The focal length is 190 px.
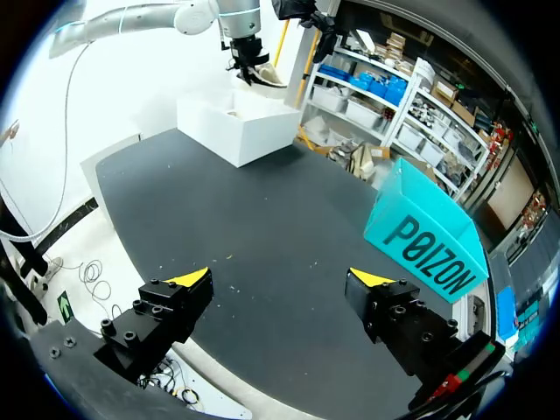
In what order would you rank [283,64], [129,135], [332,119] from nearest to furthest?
[129,135] < [283,64] < [332,119]

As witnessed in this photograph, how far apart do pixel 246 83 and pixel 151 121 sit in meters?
1.147

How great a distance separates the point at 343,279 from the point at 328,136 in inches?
90.70

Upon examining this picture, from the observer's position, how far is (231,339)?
218 mm

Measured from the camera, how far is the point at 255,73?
44.8 centimetres

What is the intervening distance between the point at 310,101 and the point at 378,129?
94.4 cm

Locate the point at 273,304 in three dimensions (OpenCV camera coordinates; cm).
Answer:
(-1.1, 16.1, 27.4)

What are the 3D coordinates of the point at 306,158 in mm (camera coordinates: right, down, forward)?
(96, -173, 642)

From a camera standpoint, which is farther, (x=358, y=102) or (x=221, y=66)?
(x=358, y=102)

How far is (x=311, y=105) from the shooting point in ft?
7.459

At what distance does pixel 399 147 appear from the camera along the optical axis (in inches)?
69.74

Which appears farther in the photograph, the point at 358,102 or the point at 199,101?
the point at 358,102

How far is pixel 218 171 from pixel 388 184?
1.603 ft

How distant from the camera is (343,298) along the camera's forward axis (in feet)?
1.000

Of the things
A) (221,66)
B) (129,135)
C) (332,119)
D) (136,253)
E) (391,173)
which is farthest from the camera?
(332,119)

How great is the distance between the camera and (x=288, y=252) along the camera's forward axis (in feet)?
1.165

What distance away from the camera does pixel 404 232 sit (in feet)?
1.142

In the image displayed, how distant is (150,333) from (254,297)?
10.04 inches

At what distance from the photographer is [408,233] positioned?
343 mm

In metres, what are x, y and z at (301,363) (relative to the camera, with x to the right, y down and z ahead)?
(0.033, 0.241, 0.208)

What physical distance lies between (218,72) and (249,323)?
6.023 feet

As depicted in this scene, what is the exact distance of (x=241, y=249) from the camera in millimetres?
334

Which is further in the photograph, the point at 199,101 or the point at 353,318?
the point at 199,101
